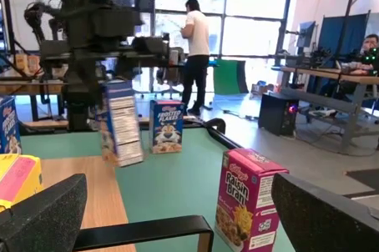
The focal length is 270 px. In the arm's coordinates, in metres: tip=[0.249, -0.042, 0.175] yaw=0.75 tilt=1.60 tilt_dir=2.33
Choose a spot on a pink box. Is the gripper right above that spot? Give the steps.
Pink box: pixel (248, 207)
Going straight down, the gripper lands at: (183, 221)
Offset right in the picture ≈ 0.096 m
Offset up in the picture ≈ 0.175 m
Picture right, in the arm's axes = (cos(yaw), sin(yaw)) = (cos(0.75), sin(0.75)) = (0.732, 0.682)
Picture up, in the arm's axes = (-sin(yaw), cos(yaw)) = (-0.682, 0.732)
Move = offset right * picture right + offset up * picture up = 0.096 * (0.732, 0.682) + 0.175 * (-0.682, 0.732) = (-0.049, 0.194) m
Target = tip + move = (0.249, -0.042) + (-0.049, 0.194) = (0.200, 0.152) m
Length of the move = sqrt((-0.049)^2 + 0.194^2) = 0.200 m
Lined up (within 0.02 m)? 0.200 >= 0.02, so no
